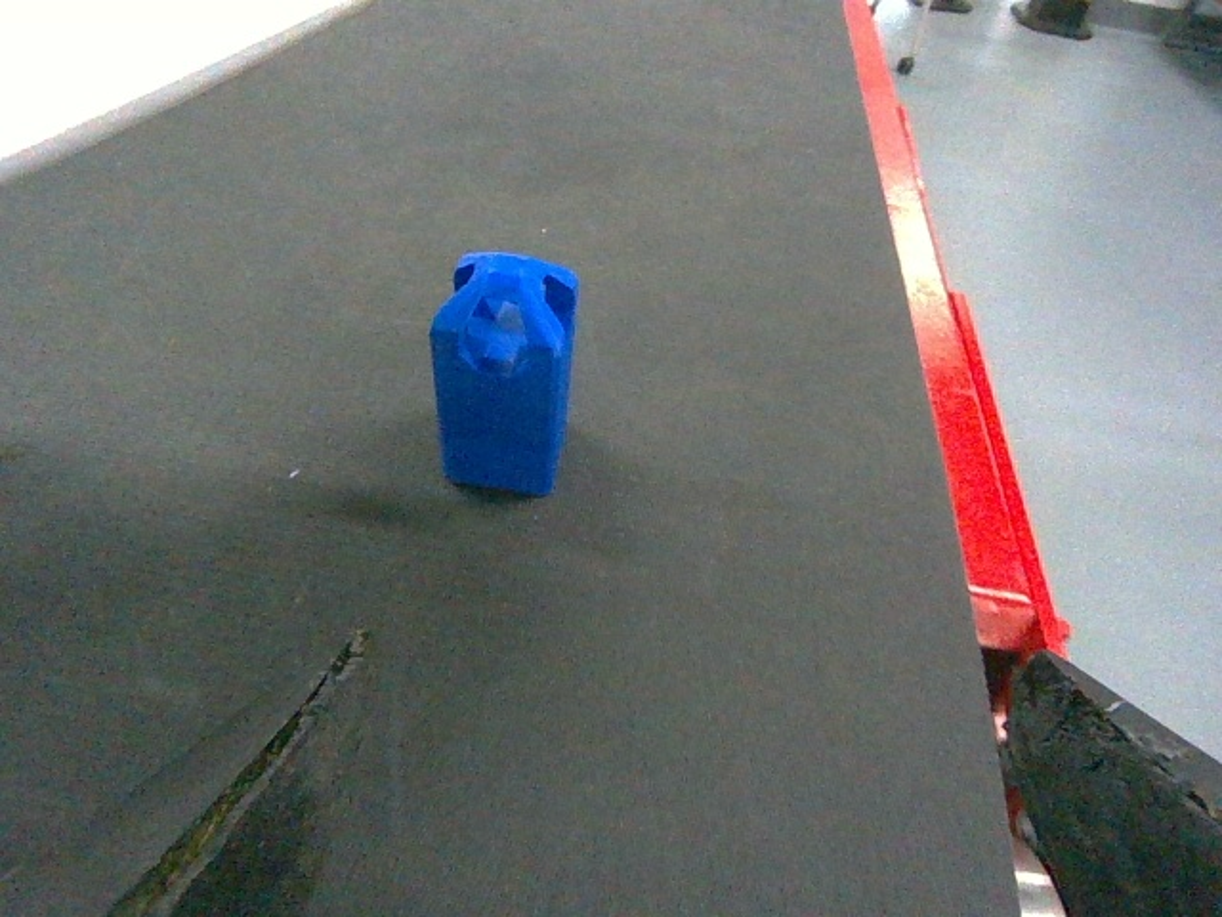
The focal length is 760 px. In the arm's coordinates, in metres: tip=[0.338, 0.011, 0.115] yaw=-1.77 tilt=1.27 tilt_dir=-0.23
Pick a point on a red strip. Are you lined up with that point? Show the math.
Red strip: at (946, 363)
Spot straight below the gripper: below the image
Gap right in the image ~ 0.183 m
Gap up in the image ~ 0.283 m
Image right, in the arm's axes = (cos(yaw), sin(yaw)) = (cos(-1.77), sin(-1.77)) = (-0.198, -0.980)
Image up, in the arm's axes = (-sin(yaw), cos(yaw)) = (0.980, -0.198)
Move = gap right * image right + gap up * image up = 0.183 * (-0.198, -0.980) + 0.283 * (0.980, -0.198) = (0.241, -0.235) m
Goal = tip + move = (0.338, 0.011) + (0.241, -0.235) = (0.579, -0.224) m
Length of the move = sqrt(0.241**2 + (-0.235)**2) = 0.337 m
Lined up (within 0.02 m)? 0.337 >= 0.02, so no
